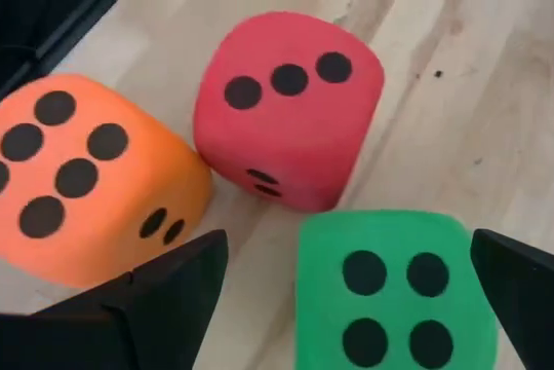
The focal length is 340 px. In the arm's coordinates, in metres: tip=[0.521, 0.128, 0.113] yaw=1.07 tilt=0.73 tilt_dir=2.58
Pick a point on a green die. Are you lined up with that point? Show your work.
Green die: at (391, 288)
Spot straight below the gripper: (343, 250)
Gap right in the picture ≈ 0.016 m
Gap up in the picture ≈ -0.013 m
Picture right, in the arm's axes = (cos(yaw), sin(yaw)) = (cos(1.07), sin(1.07)) = (0.480, 0.877)
Picture up, in the arm's axes = (-sin(yaw), cos(yaw)) = (-0.877, 0.480)
Move = gap right × picture right + gap up × picture up = 0.016 × (0.480, 0.877) + (-0.013) × (-0.877, 0.480) = (0.019, 0.008) m
Target = tip + move = (0.521, 0.128) + (0.019, 0.008) = (0.540, 0.136) m
Distance to move = √(0.019² + 0.008²) = 0.021 m
Lined up (within 0.02 m)? 0.021 ≥ 0.02, so no
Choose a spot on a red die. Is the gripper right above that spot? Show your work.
Red die: at (284, 108)
Spot straight below the gripper: (343, 250)
Gap right in the picture ≈ -0.023 m
Gap up in the picture ≈ 0.055 m
Picture right, in the arm's axes = (cos(yaw), sin(yaw)) = (cos(1.07), sin(1.07)) = (0.480, 0.877)
Picture up, in the arm's axes = (-sin(yaw), cos(yaw)) = (-0.877, 0.480)
Move = gap right × picture right + gap up × picture up = -0.023 × (0.480, 0.877) + 0.055 × (-0.877, 0.480) = (-0.059, 0.006) m
Target = tip + move = (0.521, 0.128) + (-0.059, 0.006) = (0.462, 0.134) m
Distance to move = √((-0.059)² + 0.006²) = 0.059 m
Lined up (within 0.02 m)? 0.059 ≥ 0.02, so no
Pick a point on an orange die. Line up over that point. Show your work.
Orange die: at (79, 176)
Spot straight below the gripper: (343, 250)
Gap right in the picture ≈ -0.099 m
Gap up in the picture ≈ 0.026 m
Picture right, in the arm's axes = (cos(yaw), sin(yaw)) = (cos(1.07), sin(1.07)) = (0.480, 0.877)
Picture up, in the arm's axes = (-sin(yaw), cos(yaw)) = (-0.877, 0.480)
Move = gap right × picture right + gap up × picture up = -0.099 × (0.480, 0.877) + 0.026 × (-0.877, 0.480) = (-0.070, -0.074) m
Target = tip + move = (0.521, 0.128) + (-0.070, -0.074) = (0.451, 0.054) m
Distance to move = √((-0.070)² + (-0.074)²) = 0.102 m
Lined up before moving (within 0.02 m)? 0.102 ≥ 0.02, so no
